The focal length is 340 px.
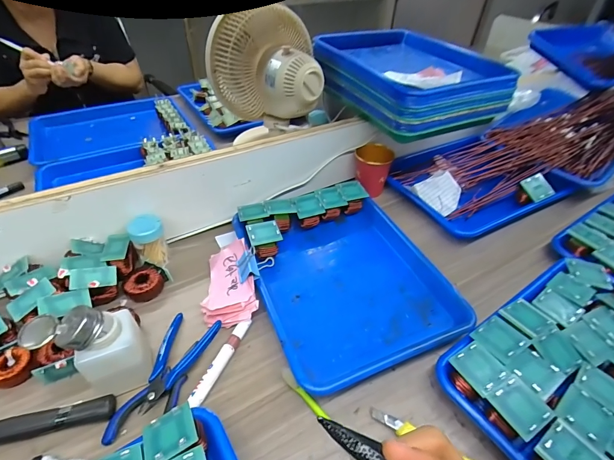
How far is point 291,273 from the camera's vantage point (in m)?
0.51

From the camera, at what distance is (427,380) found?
0.40 meters

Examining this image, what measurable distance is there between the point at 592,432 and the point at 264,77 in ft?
2.08

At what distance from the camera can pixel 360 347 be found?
0.42 meters

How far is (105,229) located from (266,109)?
13.62 inches

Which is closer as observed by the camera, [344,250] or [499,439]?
[499,439]

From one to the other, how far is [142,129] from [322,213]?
0.61 m

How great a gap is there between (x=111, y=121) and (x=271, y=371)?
0.81 m

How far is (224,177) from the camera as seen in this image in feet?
1.76

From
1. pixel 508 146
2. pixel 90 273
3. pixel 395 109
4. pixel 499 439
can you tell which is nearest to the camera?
pixel 499 439

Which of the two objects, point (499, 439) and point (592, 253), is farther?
point (592, 253)

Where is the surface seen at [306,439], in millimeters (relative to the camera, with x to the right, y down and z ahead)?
(0, 215, 344)

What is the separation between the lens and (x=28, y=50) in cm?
80.5

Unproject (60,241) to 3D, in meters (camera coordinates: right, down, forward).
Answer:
(-0.338, 0.015, 0.460)

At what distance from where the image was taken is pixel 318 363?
0.41 m

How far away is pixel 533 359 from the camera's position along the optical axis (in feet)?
1.21

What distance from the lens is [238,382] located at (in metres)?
0.39

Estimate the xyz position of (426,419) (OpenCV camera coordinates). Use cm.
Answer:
(13.0, 20.6, 36.5)

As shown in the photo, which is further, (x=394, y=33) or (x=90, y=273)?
(x=394, y=33)

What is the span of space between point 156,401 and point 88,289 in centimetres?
16.9

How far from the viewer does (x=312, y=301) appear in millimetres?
474

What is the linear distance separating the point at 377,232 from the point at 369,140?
0.18m

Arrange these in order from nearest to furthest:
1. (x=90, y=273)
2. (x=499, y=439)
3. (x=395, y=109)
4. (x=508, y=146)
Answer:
(x=499, y=439), (x=90, y=273), (x=395, y=109), (x=508, y=146)
